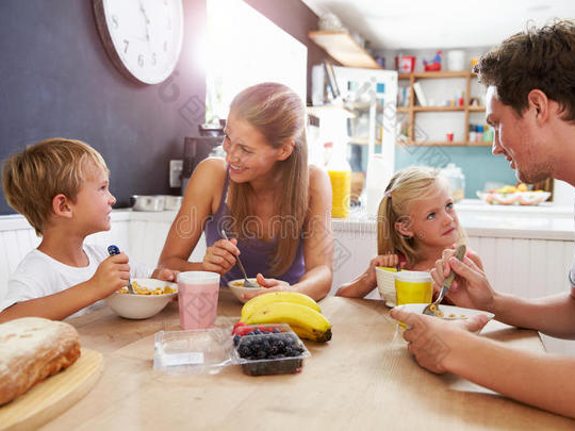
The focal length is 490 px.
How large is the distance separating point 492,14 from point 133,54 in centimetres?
437

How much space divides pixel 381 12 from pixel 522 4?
4.70 feet

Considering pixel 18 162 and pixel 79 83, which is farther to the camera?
pixel 79 83

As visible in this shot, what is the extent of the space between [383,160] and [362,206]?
725mm

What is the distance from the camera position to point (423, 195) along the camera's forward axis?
5.70 ft

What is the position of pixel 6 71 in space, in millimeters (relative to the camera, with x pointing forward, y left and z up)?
(1779, 1005, 515)

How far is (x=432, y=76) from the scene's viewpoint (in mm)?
6843

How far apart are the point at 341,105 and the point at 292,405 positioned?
402cm

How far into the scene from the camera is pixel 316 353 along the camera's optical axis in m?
0.91

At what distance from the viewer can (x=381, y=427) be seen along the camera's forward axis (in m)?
0.63

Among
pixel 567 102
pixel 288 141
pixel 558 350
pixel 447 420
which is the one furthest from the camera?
pixel 558 350

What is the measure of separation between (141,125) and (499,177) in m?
5.76

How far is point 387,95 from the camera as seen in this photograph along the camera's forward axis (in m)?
6.12

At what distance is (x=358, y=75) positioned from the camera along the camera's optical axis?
19.5 feet

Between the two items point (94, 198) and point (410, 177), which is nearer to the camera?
point (94, 198)

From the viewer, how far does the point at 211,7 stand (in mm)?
3313

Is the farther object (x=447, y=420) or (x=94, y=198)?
(x=94, y=198)

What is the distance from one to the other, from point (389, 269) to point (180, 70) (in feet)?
6.87

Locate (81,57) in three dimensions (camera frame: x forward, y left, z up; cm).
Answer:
(215, 89, 68)

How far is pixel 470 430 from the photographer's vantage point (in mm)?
626

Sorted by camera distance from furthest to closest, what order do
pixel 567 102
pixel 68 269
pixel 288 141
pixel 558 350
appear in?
pixel 558 350
pixel 288 141
pixel 68 269
pixel 567 102

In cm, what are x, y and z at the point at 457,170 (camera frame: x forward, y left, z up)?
(606, -212, 56)

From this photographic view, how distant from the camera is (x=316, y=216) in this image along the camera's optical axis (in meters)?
1.76
